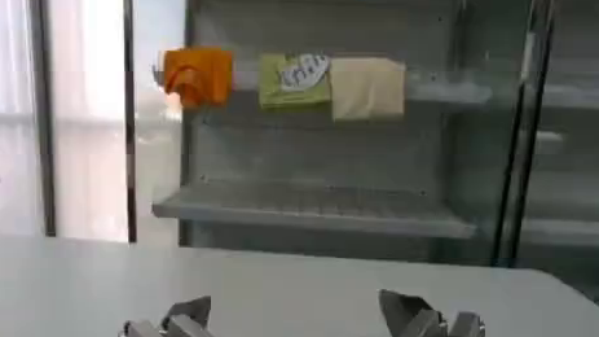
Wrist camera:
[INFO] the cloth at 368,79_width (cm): 18.8
